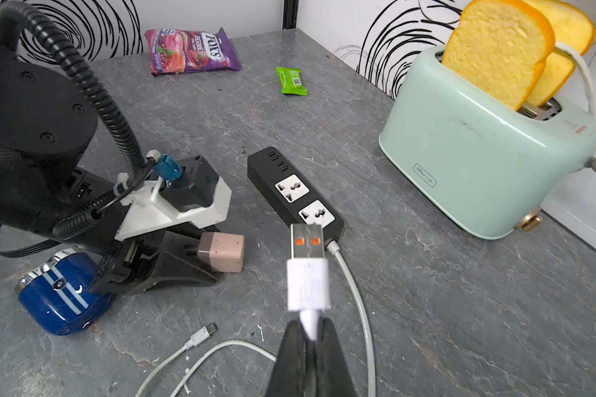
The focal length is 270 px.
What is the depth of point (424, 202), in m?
0.422
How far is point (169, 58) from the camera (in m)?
0.532
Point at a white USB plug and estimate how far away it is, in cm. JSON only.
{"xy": [307, 273], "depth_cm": 9.3}
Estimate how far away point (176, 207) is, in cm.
20.4
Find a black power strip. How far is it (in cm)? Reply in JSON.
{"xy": [293, 187], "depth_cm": 36.3}
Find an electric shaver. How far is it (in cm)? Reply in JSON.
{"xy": [52, 301], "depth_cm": 24.0}
